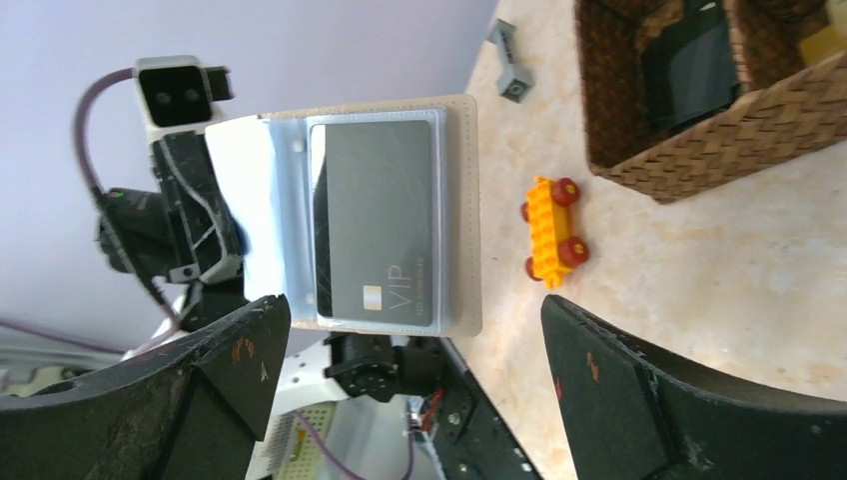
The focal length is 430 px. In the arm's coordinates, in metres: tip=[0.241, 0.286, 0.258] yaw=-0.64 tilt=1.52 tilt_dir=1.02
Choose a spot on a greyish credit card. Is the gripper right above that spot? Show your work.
Greyish credit card: at (378, 165)
Going straight down, the gripper lands at: (792, 392)
Error right in the picture ≈ 0.001 m
Error up in the picture ≈ 0.058 m
Picture right, in the arm's axes = (cos(yaw), sin(yaw)) = (cos(-0.64), sin(-0.64)) = (0.802, -0.597)
Picture up, in the arm's axes = (-sin(yaw), cos(yaw)) = (0.597, 0.802)
Move = error right * picture right + error up * picture up = 0.001 * (0.802, -0.597) + 0.058 * (0.597, 0.802) = (0.035, 0.046) m
Goal = tip + move = (0.241, 0.286) + (0.035, 0.046) = (0.276, 0.332) m
Length of the move = sqrt(0.035^2 + 0.046^2) = 0.058 m
Lined up (within 0.02 m)? 0.058 >= 0.02, so no
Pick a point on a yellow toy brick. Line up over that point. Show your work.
Yellow toy brick: at (559, 249)
Going straight down, the gripper lands at: (792, 392)
Error right in the picture ≈ -0.113 m
Error up in the picture ≈ 0.155 m
Picture right, in the arm's axes = (cos(yaw), sin(yaw)) = (cos(-0.64), sin(-0.64)) = (0.802, -0.597)
Picture up, in the arm's axes = (-sin(yaw), cos(yaw)) = (0.597, 0.802)
Move = error right * picture right + error up * picture up = -0.113 * (0.802, -0.597) + 0.155 * (0.597, 0.802) = (0.002, 0.192) m
Goal = tip + move = (0.241, 0.286) + (0.002, 0.192) = (0.243, 0.478) m
Length of the move = sqrt(0.002^2 + 0.192^2) = 0.192 m
Already lined up (within 0.02 m)? 0.192 >= 0.02, so no
